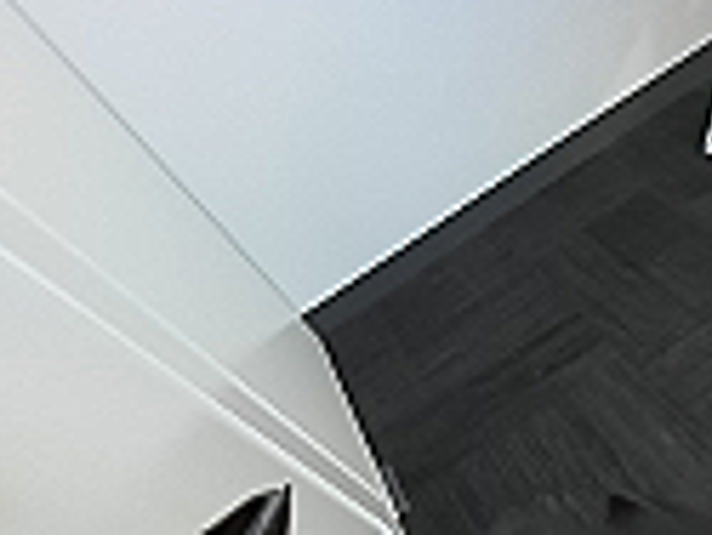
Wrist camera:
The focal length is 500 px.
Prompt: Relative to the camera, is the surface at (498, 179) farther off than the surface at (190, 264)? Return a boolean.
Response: true

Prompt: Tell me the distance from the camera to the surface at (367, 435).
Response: 110.8 cm

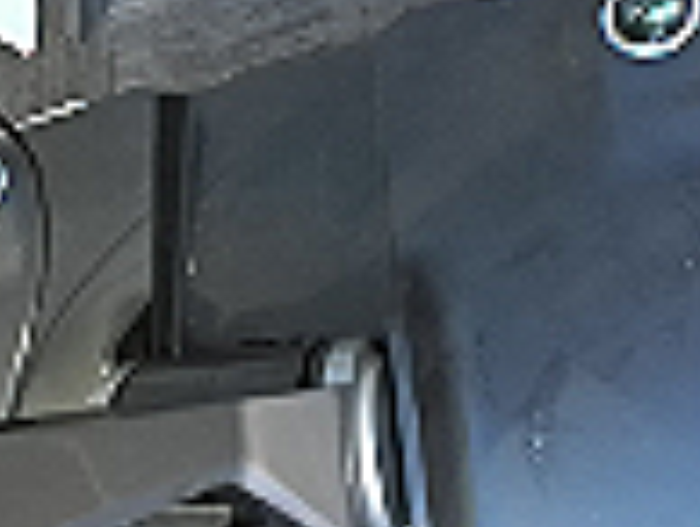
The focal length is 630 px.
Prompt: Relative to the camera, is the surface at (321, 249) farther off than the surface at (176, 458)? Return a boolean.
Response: true

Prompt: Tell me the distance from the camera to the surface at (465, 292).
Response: 40.1 cm

